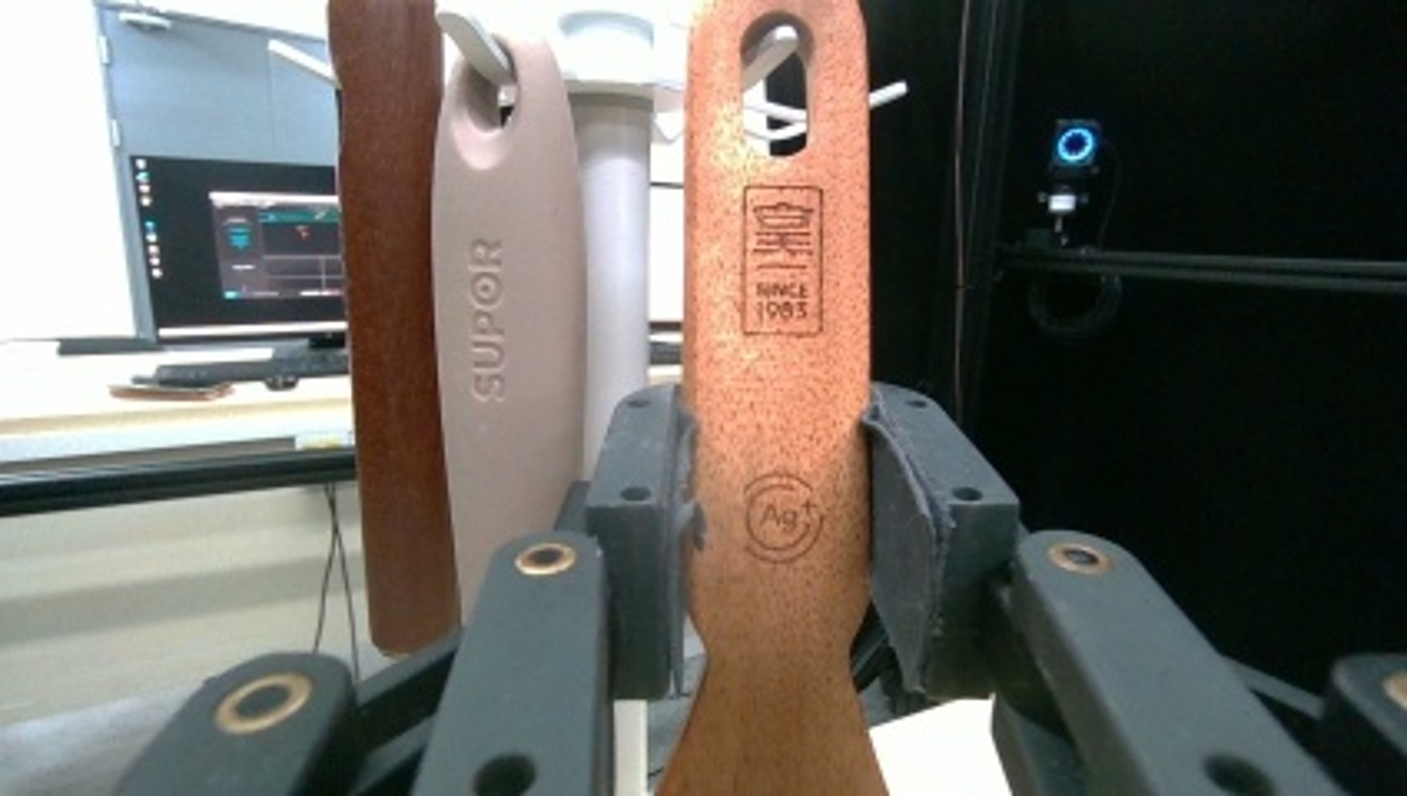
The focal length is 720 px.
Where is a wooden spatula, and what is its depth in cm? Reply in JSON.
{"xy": [774, 737], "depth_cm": 8.2}
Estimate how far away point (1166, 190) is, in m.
1.102
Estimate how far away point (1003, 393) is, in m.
1.374
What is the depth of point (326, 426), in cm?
117.5
